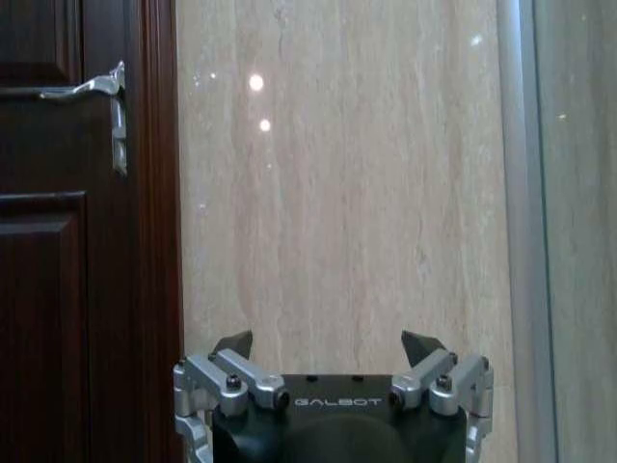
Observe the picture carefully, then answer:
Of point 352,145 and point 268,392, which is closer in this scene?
point 268,392

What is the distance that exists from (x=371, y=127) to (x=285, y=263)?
7.97 inches

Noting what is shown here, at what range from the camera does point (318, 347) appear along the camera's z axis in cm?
45.5

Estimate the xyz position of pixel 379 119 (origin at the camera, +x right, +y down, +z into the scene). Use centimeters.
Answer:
(10.3, -13.2, 47.8)

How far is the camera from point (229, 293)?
44.5cm

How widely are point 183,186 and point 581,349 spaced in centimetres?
63.9

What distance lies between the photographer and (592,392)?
0.492 metres

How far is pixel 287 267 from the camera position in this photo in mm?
455

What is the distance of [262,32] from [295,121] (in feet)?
0.363

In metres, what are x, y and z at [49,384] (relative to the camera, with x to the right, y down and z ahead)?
(-0.437, 0.189, 0.511)

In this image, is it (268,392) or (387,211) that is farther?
(387,211)

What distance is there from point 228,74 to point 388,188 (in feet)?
0.887

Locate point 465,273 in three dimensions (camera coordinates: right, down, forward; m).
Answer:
(0.238, 0.047, 0.484)

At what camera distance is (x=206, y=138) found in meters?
0.450

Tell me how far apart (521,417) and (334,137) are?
0.429m

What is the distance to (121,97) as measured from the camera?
1.682 ft

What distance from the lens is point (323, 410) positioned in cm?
11.8

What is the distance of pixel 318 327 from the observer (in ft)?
1.498

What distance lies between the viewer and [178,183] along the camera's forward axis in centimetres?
43.0

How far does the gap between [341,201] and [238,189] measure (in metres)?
0.152
